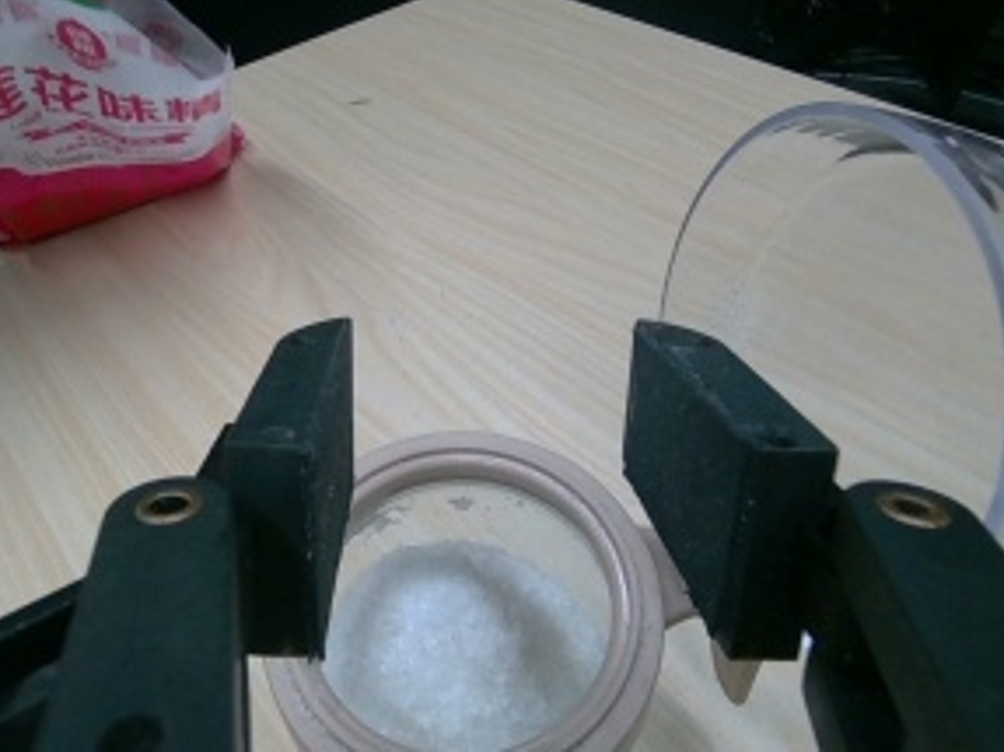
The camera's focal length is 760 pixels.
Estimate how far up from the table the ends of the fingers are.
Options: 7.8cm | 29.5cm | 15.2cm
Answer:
15.2cm
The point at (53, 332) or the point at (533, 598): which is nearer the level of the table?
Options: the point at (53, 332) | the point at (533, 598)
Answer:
the point at (53, 332)
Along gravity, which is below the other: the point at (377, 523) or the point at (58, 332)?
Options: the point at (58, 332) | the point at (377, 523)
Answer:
the point at (58, 332)
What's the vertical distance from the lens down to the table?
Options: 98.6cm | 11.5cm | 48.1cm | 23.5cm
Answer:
23.5cm
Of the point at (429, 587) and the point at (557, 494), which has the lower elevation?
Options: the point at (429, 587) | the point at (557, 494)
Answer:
the point at (429, 587)
